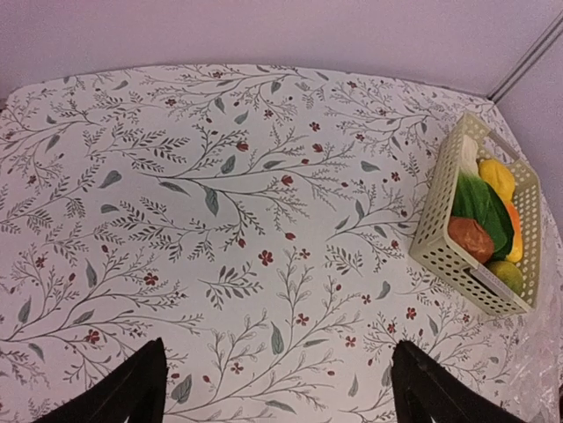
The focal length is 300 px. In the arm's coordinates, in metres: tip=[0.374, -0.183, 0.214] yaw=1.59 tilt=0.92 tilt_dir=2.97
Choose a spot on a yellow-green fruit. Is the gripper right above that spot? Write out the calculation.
Yellow-green fruit: at (505, 270)
Spot straight below the gripper: (230, 348)
Offset right in the picture ≈ 0.349 m
Offset up in the picture ≈ 0.069 m
Picture right, in the arm's axes = (cos(yaw), sin(yaw)) = (cos(1.59), sin(1.59)) = (-0.019, 1.000)
Picture up, in the arm's axes = (-sin(yaw), cos(yaw)) = (-1.000, -0.019)
Move = offset right · picture right + offset up · picture up = 0.349 · (-0.019, 1.000) + 0.069 · (-1.000, -0.019) = (-0.076, 0.348) m
New position = tip + move = (0.374, -0.183) + (-0.076, 0.348) = (0.298, 0.165) m
Length of the move = √((-0.076)² + 0.348²) = 0.356 m
Lined up (within 0.02 m)? 0.356 ≥ 0.02, so no
